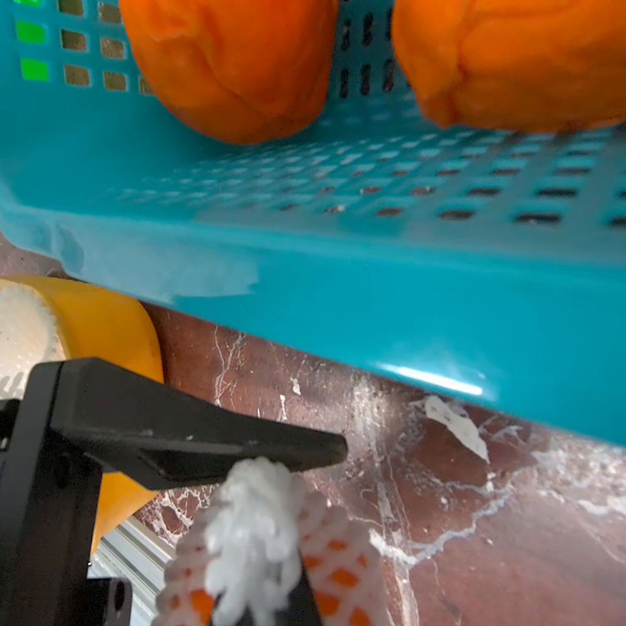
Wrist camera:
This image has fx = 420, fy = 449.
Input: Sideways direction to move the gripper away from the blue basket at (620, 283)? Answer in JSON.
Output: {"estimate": "left"}
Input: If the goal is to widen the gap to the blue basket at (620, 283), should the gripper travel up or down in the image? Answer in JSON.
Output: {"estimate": "down"}
